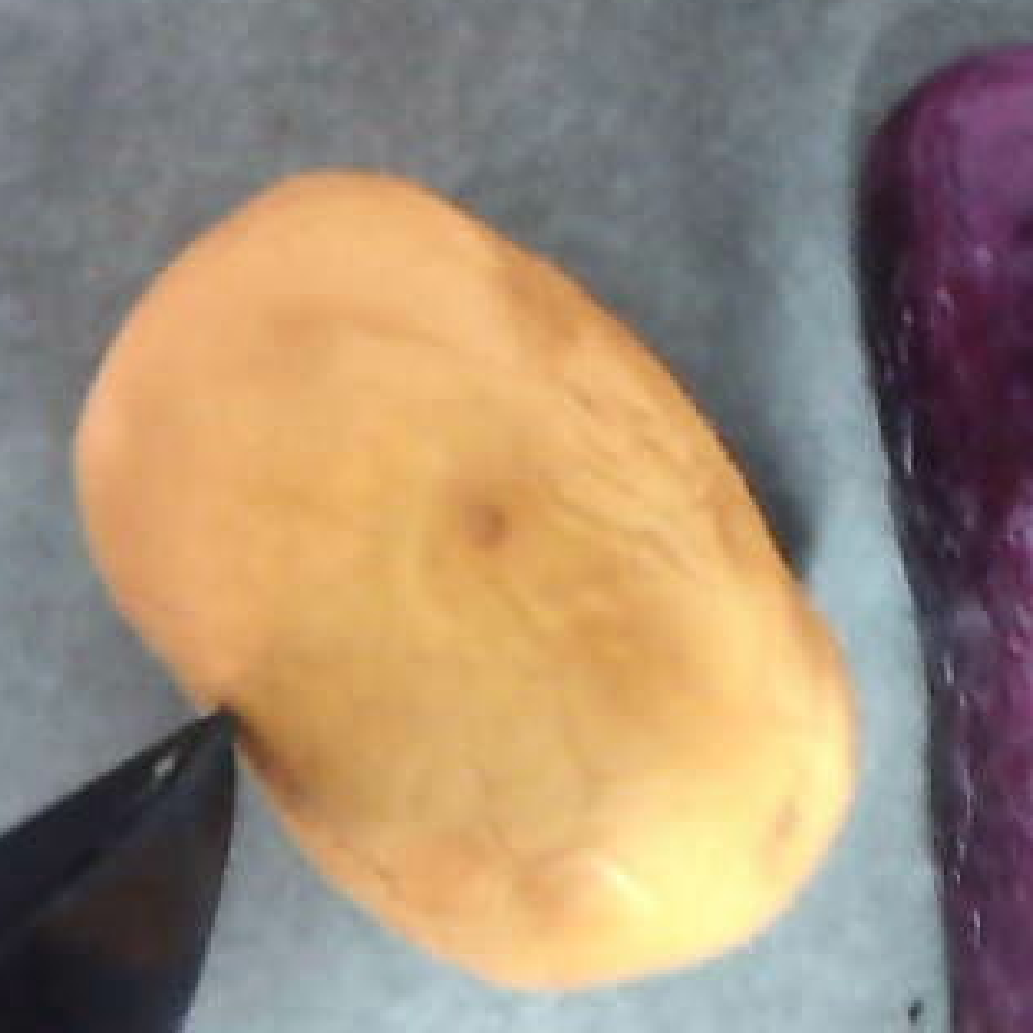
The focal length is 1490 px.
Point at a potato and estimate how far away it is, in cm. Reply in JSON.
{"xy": [424, 526], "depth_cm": 13.4}
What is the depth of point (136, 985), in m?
0.109
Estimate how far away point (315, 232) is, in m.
0.138
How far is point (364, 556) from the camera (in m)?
0.134
